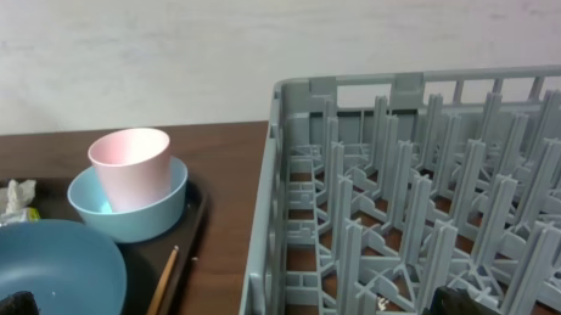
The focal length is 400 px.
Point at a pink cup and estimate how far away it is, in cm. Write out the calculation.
Position in the image: (146, 183)
Edge pixels: (99, 179), (169, 156)
Apparent span = sqrt((169 - 99)^2 + (179 - 156)^2) = 74 px
Physical span: about 6.7 cm
Depth = focal length * physical span / apparent span = 400 * 6.7 / 74 = 36.2 cm
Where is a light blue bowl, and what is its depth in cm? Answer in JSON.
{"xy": [135, 225], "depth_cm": 36.0}
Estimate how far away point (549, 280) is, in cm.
27.5
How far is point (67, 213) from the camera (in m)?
0.437
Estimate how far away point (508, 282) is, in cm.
28.0
